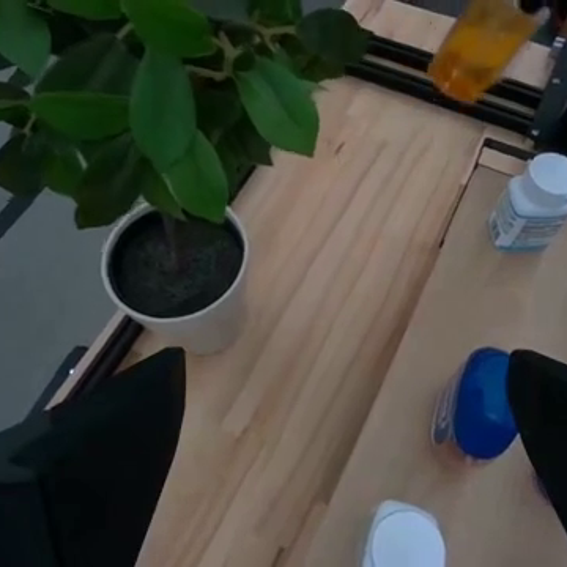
Input: To open up space between the gripper and the blue-capped bottle near (473, 432), which way should the gripper move sideways?
Output: Left.
Input: Toward the blue-capped bottle near (473, 432), how far does the small orange bottle near (493, 29) need to go in each camera direction: left/right, up/down, forward/back?
Output: 1.4cm to the left / 23.7cm down / 0.4cm back.
